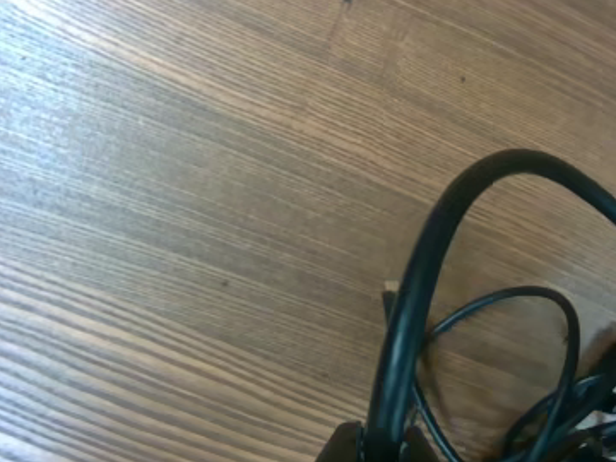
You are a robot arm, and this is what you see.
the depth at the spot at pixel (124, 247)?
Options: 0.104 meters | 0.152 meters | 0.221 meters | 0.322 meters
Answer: 0.322 meters
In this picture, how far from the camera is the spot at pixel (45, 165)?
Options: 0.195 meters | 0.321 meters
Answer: 0.321 meters
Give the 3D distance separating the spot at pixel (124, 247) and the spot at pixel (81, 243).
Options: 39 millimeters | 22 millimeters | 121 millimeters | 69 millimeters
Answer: 22 millimeters
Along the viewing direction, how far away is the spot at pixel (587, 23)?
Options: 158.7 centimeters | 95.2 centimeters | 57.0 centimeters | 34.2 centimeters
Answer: 34.2 centimeters
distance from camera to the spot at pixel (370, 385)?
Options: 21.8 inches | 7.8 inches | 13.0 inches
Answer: 13.0 inches
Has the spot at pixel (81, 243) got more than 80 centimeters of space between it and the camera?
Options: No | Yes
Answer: No
